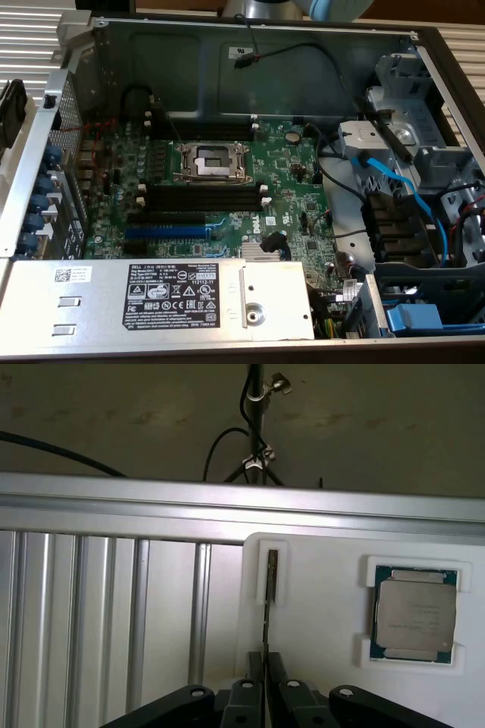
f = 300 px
which one is more distant the ram at (x=267, y=618) or point (x=70, y=381) -> point (x=70, y=381)
Report the point-to-point distance between the white holder at (x=282, y=573) and the processor chip at (x=416, y=615). (Unit: centimeters) -> approx. 7.8 centimetres
How much distance separates the camera from the processor chip at (x=416, y=615)? (Unit: centimeters) -> approx. 16.5 centimetres
Tell me the distance from the viewpoint to the white holder at (x=282, y=573). (Unit: centimeters) -> approx. 17.9 centimetres
How far is point (x=365, y=521) from where the picture was taken? (Unit: centimeters) -> approx. 18.9 centimetres
